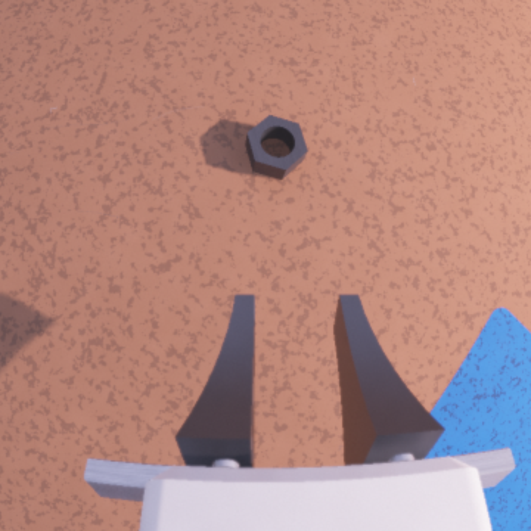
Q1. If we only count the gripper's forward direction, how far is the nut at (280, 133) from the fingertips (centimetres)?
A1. The nut at (280, 133) lies ahead of the gripper tips, along the gripper axis, by 10.8 cm.

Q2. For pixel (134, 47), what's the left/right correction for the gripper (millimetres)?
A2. In the left-right direction, pixel (134, 47) is displaced from the claw by 80 mm left.

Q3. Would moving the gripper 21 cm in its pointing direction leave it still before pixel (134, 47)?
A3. Nope.

